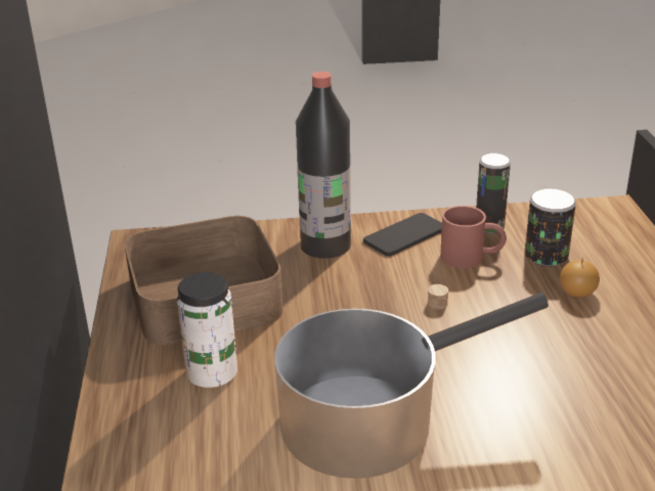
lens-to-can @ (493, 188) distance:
1.57 m
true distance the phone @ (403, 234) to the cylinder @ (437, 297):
0.22 m
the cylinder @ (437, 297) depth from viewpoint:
1.41 m
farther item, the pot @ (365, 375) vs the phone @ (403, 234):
the phone
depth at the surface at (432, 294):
1.41 m
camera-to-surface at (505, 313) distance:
1.18 m
